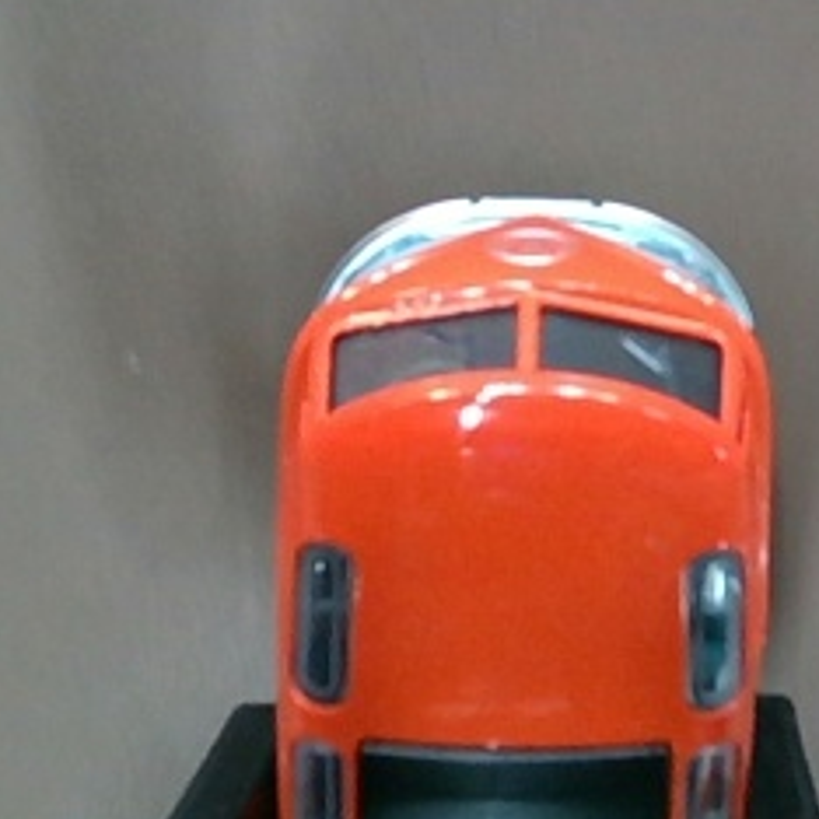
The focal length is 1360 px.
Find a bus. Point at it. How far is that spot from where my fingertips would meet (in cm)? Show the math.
Where the fingertips would meet: pixel (513, 769), depth ≈ 16.4 cm
Bus: pixel (530, 414), depth ≈ 11.9 cm
Ahead = object depth − fingertip depth = 11.9 − 16.4 = -4.5 cm
Right of the fingertips ≈ 0.4 cm
Down from the fingertips ≈ -4.8 cm
Total distance = √(ahead² + right² + down²) = √((-4.5)² + 0.4² + (-4.8)²) = 6.6 cm
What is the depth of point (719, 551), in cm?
12.3
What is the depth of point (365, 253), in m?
0.150
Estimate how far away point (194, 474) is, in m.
0.172
